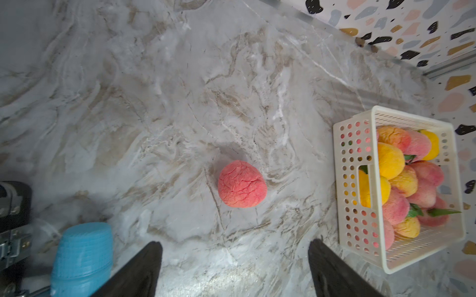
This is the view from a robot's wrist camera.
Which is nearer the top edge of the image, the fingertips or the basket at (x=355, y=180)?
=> the basket at (x=355, y=180)
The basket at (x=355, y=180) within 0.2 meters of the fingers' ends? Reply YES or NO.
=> NO
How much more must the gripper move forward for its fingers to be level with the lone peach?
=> 0.102 meters
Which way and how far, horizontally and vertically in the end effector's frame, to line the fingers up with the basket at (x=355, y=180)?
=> 0.213 meters to the right, 0.084 meters down
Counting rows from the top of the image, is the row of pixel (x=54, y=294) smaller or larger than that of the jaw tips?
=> larger
